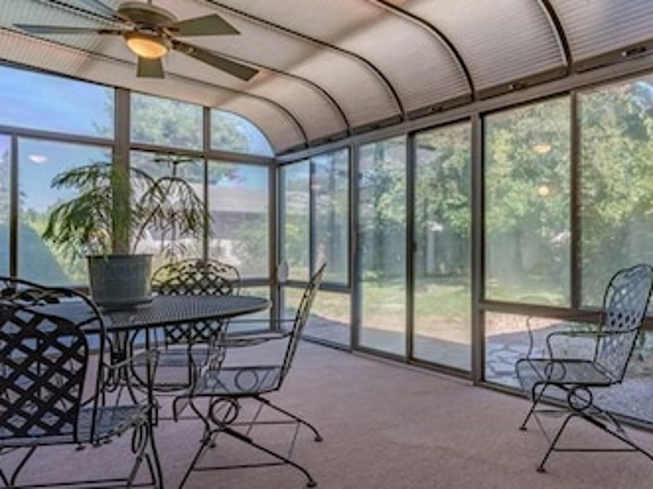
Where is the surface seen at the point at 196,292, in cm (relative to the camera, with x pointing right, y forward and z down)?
(-86, 371, 34)

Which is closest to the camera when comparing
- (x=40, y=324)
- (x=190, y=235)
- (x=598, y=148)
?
(x=40, y=324)

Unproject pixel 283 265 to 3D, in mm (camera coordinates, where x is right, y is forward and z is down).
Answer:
(-474, 6489, 263)

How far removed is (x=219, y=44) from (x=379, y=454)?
3.49 meters

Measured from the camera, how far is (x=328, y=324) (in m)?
5.79

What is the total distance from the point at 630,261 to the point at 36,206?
540 centimetres

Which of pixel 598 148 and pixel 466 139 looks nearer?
pixel 598 148

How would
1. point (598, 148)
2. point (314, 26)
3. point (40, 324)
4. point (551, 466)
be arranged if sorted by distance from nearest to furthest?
point (40, 324)
point (551, 466)
point (598, 148)
point (314, 26)

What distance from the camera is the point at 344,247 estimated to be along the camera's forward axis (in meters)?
5.57

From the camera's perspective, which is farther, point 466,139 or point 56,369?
point 466,139

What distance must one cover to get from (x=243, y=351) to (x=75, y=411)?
3.73 meters

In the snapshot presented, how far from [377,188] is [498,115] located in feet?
5.24

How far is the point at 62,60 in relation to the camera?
16.8ft

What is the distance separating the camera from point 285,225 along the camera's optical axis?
6.56 m

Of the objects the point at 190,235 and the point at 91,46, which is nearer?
the point at 91,46

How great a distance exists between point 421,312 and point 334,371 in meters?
0.95

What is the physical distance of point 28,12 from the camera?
13.9 ft

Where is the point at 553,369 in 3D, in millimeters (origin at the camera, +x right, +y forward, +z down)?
(1259, 2530, 692)

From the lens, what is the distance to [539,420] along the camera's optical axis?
2995 millimetres

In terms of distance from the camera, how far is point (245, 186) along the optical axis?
655cm

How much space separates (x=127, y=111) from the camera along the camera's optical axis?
19.1 ft

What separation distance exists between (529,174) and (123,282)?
278 centimetres

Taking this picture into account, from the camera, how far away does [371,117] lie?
197 inches
